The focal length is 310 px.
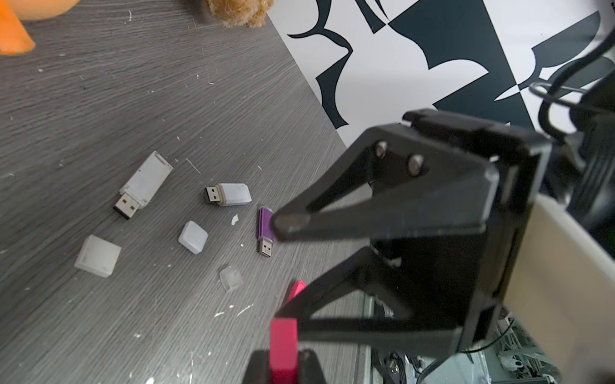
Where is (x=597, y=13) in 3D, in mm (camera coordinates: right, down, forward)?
(434, -252, 510)

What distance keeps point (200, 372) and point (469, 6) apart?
0.62m

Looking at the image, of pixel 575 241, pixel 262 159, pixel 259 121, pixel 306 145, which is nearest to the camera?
pixel 575 241

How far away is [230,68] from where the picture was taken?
366mm

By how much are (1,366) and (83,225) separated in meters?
0.07

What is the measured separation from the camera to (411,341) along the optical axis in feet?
0.45

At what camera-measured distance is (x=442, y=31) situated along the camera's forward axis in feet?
1.83

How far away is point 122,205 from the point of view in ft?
0.60

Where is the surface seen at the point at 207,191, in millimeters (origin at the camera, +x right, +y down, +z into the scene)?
(-85, -1, 249)

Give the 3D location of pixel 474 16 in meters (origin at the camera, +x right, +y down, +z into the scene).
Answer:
(0.272, -0.272, 0.540)

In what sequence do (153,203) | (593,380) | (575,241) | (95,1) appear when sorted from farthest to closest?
1. (95,1)
2. (153,203)
3. (575,241)
4. (593,380)

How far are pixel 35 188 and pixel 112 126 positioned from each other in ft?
0.22

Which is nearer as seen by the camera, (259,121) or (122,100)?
(122,100)

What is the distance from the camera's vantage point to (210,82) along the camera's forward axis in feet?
1.05

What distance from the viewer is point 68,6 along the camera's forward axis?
0.17m

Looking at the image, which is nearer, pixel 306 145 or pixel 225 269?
pixel 225 269

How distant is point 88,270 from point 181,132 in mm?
135

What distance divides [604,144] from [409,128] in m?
0.09

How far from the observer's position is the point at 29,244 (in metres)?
0.14

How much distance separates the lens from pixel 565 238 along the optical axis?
11.6 cm

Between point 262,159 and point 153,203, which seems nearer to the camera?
point 153,203

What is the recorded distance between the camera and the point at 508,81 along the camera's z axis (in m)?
0.57

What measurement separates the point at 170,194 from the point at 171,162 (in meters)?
0.03
